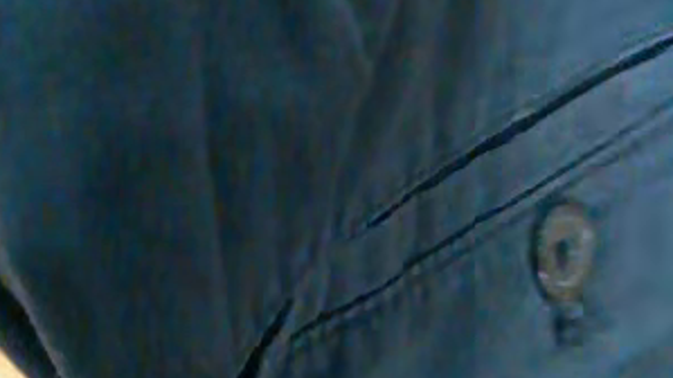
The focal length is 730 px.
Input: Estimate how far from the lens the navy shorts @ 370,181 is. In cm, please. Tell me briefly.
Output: The distance from the camera to the navy shorts @ 370,181 is 17.3 centimetres.
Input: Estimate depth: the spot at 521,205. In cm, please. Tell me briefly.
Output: The spot at 521,205 is at a depth of 18.7 centimetres.
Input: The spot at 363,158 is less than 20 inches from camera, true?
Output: yes
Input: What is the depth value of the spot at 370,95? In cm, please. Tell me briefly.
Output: From the lens, the spot at 370,95 is about 17.1 centimetres away.
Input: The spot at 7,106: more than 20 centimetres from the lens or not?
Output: no
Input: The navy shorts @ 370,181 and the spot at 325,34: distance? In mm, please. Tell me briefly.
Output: The distance of the navy shorts @ 370,181 from the spot at 325,34 is about 34 millimetres.
